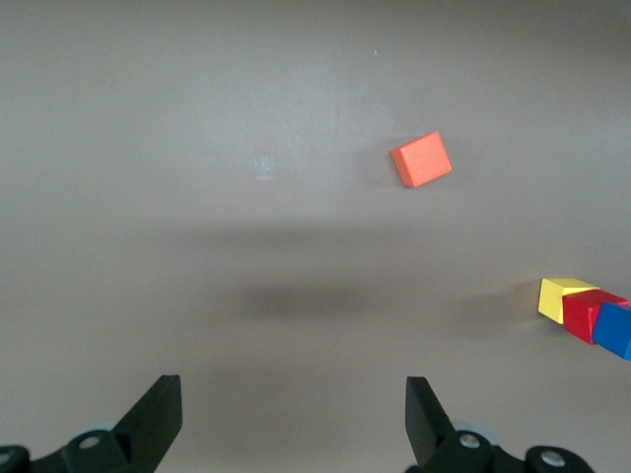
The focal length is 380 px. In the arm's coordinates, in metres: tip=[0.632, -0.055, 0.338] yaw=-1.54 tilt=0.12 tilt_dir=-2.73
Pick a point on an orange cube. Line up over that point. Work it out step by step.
Orange cube: pixel (421, 160)
Spot straight below the gripper: (298, 235)
Error right in the image ≈ 0.146 m
Error up in the image ≈ 0.095 m
Image right, in the arm's axes = (cos(yaw), sin(yaw)) = (cos(-1.54), sin(-1.54)) = (0.031, -1.000)
Image up, in the arm's axes = (-sin(yaw), cos(yaw)) = (1.000, 0.031)
Move = error right · image right + error up · image up = 0.146 · (0.031, -1.000) + 0.095 · (1.000, 0.031) = (0.100, -0.143) m
New position = tip + move = (0.632, -0.055) + (0.100, -0.143) = (0.732, -0.198) m
Distance to move = √(0.100² + (-0.143)²) = 0.174 m
Lined up to begin with (within 0.02 m)? 0.174 ≥ 0.02, so no
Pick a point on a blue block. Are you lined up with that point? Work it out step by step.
Blue block: pixel (612, 330)
Spot straight below the gripper: (298, 235)
Error right in the image ≈ 0.350 m
Error up in the image ≈ -0.096 m
Image right, in the arm's axes = (cos(yaw), sin(yaw)) = (cos(-1.54), sin(-1.54)) = (0.031, -1.000)
Image up, in the arm's axes = (-sin(yaw), cos(yaw)) = (1.000, 0.031)
Move = error right · image right + error up · image up = 0.350 · (0.031, -1.000) + (-0.096) · (1.000, 0.031) = (-0.085, -0.353) m
New position = tip + move = (0.632, -0.055) + (-0.085, -0.353) = (0.547, -0.408) m
Distance to move = √((-0.085)² + (-0.353)²) = 0.363 m
Lined up (within 0.02 m)? 0.363 ≥ 0.02, so no
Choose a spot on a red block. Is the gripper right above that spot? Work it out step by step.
Red block: pixel (582, 305)
Spot straight below the gripper: (298, 235)
Error right in the image ≈ 0.341 m
Error up in the image ≈ -0.081 m
Image right, in the arm's axes = (cos(yaw), sin(yaw)) = (cos(-1.54), sin(-1.54)) = (0.031, -1.000)
Image up, in the arm's axes = (-sin(yaw), cos(yaw)) = (1.000, 0.031)
Move = error right · image right + error up · image up = 0.341 · (0.031, -1.000) + (-0.081) · (1.000, 0.031) = (-0.070, -0.344) m
New position = tip + move = (0.632, -0.055) + (-0.070, -0.344) = (0.562, -0.399) m
Distance to move = √((-0.070)² + (-0.344)²) = 0.351 m
Lined up (within 0.02 m)? 0.351 ≥ 0.02, so no
